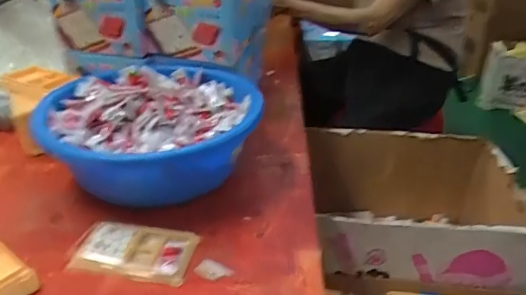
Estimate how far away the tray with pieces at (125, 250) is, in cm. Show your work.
Endpoints: (80, 245), (189, 262)
Physical span ~ 13.6 cm
Span in pixels = sqrt((189 - 80)**2 + (262 - 245)**2) = 110 px
Focal length ~ 430 px
Distance from the camera = focal length * physical span / span in pixels = 430 * 13.6 / 110 = 53.2 cm
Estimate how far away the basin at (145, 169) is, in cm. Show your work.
Endpoints: (35, 140), (263, 96)
Physical span ~ 36.4 cm
Span in pixels = sqrt((263 - 35)**2 + (140 - 96)**2) = 232 px
Distance from the camera = focal length * physical span / span in pixels = 430 * 36.4 / 232 = 67.5 cm
